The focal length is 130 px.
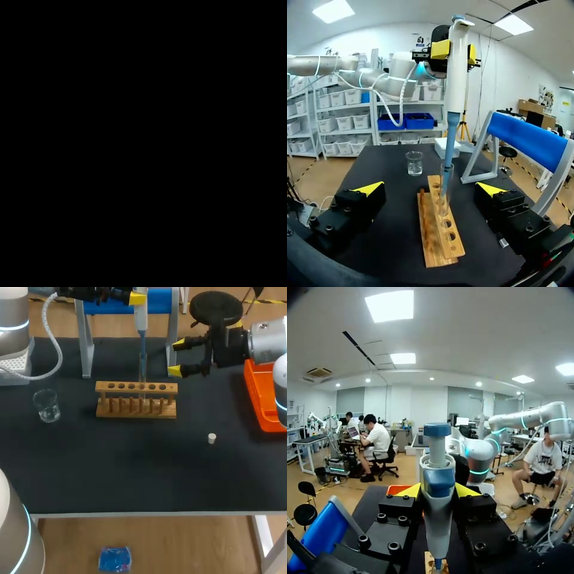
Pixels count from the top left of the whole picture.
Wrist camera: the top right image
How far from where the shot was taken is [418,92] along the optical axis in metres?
1.671

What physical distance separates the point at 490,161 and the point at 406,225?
0.496 metres

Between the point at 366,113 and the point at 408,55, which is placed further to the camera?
the point at 366,113

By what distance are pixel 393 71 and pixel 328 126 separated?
2.051 m

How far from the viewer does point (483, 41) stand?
75.85 inches

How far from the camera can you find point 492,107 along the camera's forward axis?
257.2cm

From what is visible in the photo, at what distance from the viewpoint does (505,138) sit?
11.53 inches

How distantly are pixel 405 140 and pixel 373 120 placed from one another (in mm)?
650

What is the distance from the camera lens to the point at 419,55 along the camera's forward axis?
0.635ft

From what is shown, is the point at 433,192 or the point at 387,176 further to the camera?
the point at 387,176

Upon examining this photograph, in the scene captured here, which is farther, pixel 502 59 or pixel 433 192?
pixel 502 59

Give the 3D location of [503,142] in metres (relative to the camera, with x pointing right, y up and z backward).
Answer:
(1.440, 0.010, -2.213)

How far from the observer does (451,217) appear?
221mm

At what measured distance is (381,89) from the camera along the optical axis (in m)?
0.386

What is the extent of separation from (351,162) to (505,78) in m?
3.723

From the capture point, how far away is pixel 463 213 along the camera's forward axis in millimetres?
317

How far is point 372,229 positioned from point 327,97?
2.229 metres

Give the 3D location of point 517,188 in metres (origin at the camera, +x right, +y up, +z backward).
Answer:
(0.340, -0.178, -0.387)

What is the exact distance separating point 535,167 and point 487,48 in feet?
8.855

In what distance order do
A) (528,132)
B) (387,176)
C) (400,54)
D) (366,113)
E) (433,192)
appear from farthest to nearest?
(366,113) → (387,176) → (400,54) → (433,192) → (528,132)

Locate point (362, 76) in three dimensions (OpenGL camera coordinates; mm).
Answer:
(-280, 272, -412)

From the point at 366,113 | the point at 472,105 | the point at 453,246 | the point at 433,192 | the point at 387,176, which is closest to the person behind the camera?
the point at 453,246

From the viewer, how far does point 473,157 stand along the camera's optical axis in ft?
1.356
